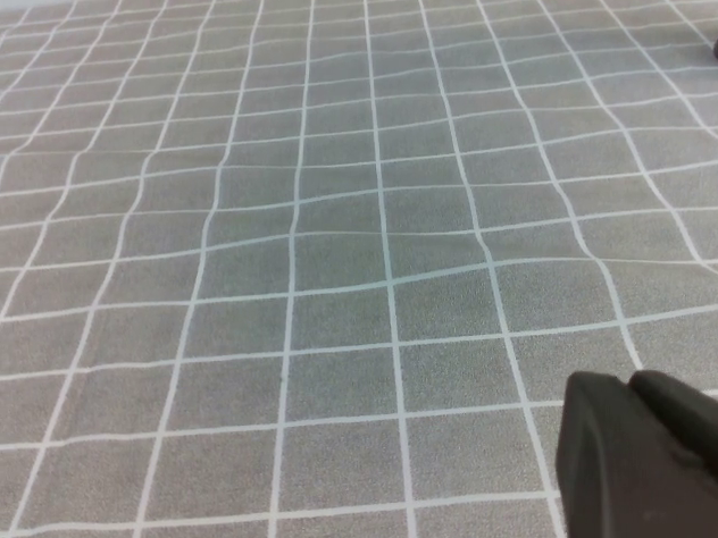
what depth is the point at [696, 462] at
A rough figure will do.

8 centimetres

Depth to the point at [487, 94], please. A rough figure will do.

47 centimetres

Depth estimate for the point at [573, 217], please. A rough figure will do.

36 centimetres

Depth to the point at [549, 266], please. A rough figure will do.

33 centimetres

